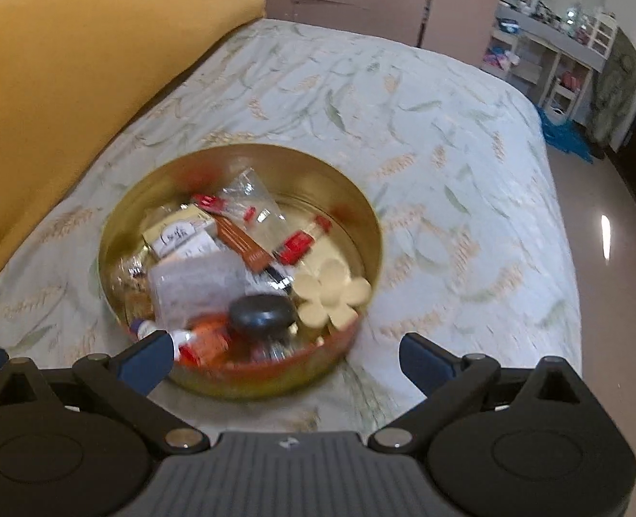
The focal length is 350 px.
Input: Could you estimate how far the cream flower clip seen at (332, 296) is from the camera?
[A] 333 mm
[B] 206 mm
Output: [A] 333 mm
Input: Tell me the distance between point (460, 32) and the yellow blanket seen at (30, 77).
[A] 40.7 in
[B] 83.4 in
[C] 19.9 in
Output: [B] 83.4 in
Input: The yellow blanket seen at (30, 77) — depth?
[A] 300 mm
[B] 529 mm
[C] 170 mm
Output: [A] 300 mm
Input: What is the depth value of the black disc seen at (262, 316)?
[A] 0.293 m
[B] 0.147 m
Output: [A] 0.293 m
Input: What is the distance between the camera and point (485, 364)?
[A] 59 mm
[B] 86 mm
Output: [B] 86 mm
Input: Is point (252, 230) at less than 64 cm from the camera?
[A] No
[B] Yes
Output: [B] Yes
